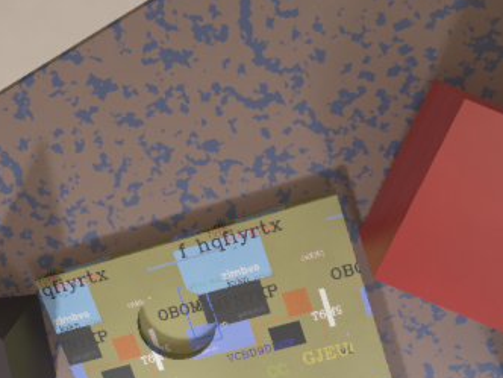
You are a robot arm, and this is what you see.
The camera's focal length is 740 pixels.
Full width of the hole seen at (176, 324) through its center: 4.2cm
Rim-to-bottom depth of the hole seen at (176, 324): 0.7cm
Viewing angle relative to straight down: 16 deg
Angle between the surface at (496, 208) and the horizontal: 0 deg
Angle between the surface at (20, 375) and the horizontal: 89 deg
